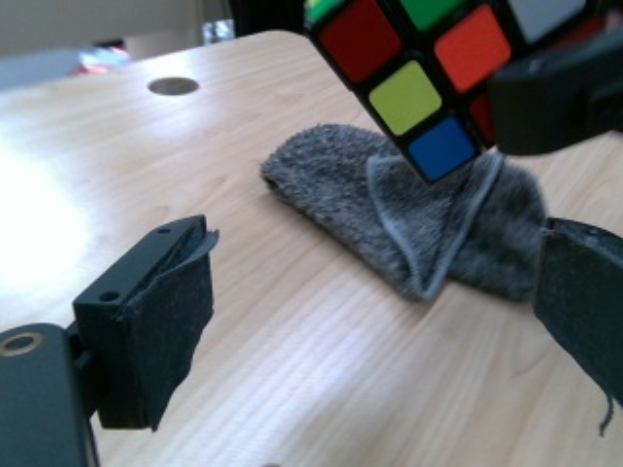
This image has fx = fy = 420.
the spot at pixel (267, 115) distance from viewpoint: 39.3 centimetres
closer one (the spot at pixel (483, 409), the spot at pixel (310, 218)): The spot at pixel (483, 409)
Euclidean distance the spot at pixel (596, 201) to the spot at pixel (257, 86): 33.3 centimetres
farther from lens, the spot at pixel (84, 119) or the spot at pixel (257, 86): The spot at pixel (257, 86)
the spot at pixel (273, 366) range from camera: 19.2 centimetres
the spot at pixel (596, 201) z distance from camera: 31.7 centimetres
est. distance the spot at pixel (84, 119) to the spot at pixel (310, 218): 22.7 centimetres
